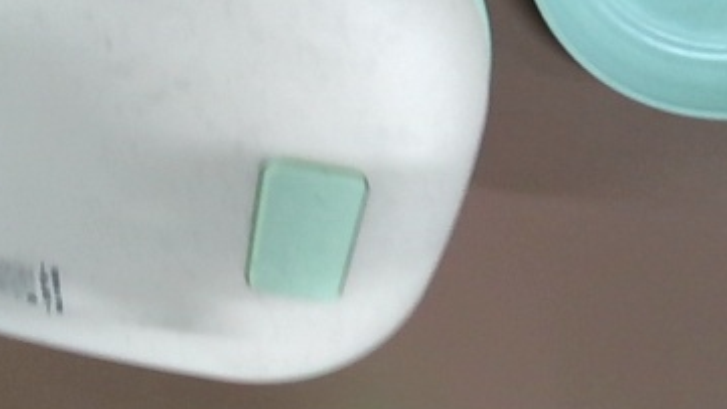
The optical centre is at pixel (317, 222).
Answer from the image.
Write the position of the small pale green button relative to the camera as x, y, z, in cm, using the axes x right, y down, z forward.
(-0.1, -0.5, 18.8)
